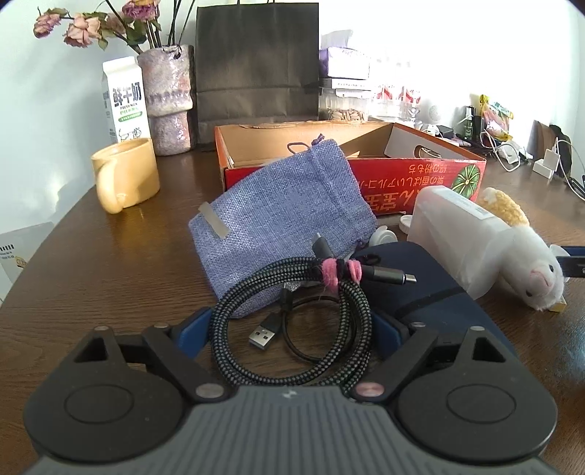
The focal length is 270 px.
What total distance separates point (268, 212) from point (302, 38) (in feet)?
1.507

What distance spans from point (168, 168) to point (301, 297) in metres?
0.386

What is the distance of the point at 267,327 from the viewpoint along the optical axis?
0.532ft

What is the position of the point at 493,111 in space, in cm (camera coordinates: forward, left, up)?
(67.3, -70.9, 46.2)

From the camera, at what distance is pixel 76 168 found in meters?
0.566

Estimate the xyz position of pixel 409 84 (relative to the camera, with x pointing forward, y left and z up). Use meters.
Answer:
(0.599, -0.323, 0.432)

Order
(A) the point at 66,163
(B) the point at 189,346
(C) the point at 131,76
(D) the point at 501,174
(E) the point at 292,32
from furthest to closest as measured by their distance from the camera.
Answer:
1. (A) the point at 66,163
2. (D) the point at 501,174
3. (E) the point at 292,32
4. (C) the point at 131,76
5. (B) the point at 189,346

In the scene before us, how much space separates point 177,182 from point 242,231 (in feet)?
0.812

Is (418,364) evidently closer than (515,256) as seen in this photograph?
Yes

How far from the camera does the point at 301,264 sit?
16.2 cm

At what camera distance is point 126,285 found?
200 millimetres

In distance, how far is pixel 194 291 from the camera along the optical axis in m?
0.198

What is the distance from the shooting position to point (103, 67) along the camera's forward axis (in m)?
0.344

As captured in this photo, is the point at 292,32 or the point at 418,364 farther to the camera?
the point at 292,32

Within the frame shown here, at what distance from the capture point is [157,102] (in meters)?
0.444

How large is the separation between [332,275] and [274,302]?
52 millimetres

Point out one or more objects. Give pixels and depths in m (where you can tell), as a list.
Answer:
- coiled braided cable [292,322]
- dark case [431,288]: 0.157 m
- yellow mug [124,179]: 0.297 m
- blue cloth pouch [277,216]: 0.208 m

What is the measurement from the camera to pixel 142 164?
0.313 meters
